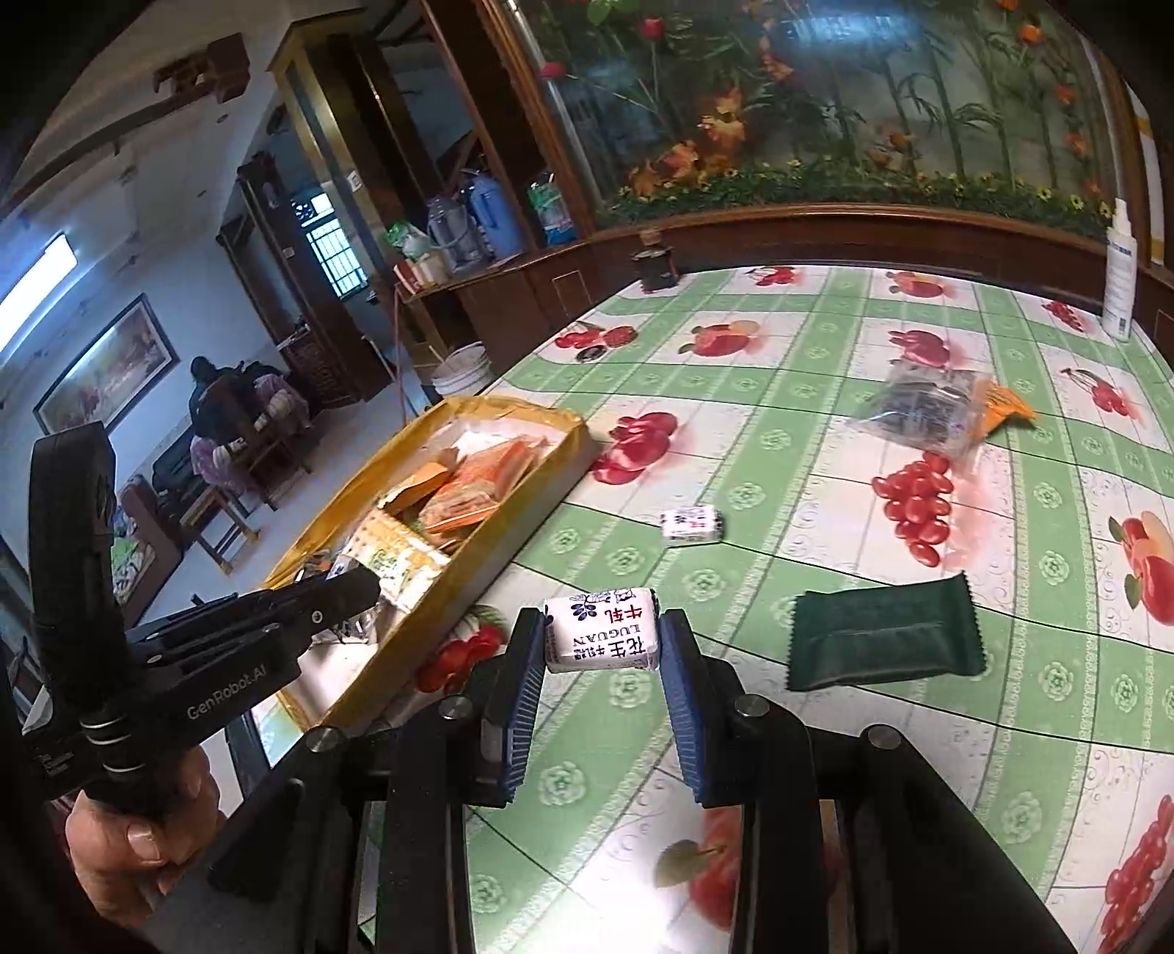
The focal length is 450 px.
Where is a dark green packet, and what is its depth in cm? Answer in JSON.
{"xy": [915, 630], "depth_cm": 16.3}
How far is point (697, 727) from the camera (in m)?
0.069
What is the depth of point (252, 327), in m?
3.492
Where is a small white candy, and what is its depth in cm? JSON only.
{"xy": [593, 630], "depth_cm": 11.8}
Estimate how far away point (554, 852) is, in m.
0.154
